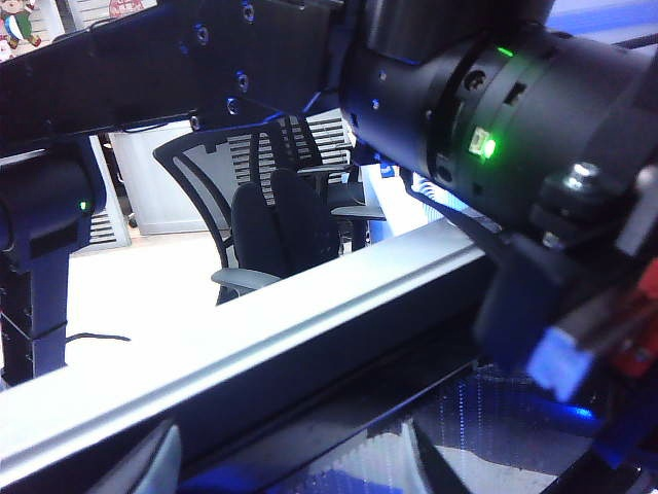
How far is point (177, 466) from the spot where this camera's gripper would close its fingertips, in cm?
2.5

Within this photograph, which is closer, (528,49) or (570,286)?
(570,286)

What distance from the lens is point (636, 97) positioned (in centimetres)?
9.3

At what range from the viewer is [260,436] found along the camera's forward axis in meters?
0.114

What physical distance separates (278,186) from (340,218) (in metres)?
0.253

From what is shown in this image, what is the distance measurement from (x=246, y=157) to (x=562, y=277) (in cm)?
160.1

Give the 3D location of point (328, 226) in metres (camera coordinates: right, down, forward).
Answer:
(-0.020, -0.058, 1.462)

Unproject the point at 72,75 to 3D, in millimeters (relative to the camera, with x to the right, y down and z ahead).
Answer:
(-126, -81, 225)

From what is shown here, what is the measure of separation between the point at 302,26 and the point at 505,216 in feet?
0.286

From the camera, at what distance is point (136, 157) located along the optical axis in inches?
125.42

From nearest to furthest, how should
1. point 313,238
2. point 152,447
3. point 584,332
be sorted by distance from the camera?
point 584,332 → point 152,447 → point 313,238

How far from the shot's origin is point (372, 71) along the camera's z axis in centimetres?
15.1

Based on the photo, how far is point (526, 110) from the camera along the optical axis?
0.115m

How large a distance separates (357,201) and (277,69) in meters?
1.672

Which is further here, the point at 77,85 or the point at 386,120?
the point at 77,85

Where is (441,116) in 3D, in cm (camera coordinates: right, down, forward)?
(3.1, -3.7, 13.6)

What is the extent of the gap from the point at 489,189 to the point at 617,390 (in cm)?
6.4

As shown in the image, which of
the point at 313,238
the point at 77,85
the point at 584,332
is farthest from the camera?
the point at 313,238

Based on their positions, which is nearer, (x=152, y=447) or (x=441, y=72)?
(x=152, y=447)

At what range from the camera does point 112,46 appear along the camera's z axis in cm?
20.3

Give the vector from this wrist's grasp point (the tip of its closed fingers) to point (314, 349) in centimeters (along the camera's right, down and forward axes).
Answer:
(0.4, -1.1, 2.0)

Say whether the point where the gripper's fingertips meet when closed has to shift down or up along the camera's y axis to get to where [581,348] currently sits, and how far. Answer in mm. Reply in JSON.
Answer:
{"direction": "up", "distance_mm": 24}

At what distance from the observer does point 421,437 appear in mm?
92

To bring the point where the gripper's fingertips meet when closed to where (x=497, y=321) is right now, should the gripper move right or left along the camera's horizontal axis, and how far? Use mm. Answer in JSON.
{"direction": "right", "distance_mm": 32}

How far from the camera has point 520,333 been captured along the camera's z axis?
62 mm

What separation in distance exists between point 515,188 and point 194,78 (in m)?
0.130

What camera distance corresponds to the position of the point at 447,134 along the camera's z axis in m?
0.136
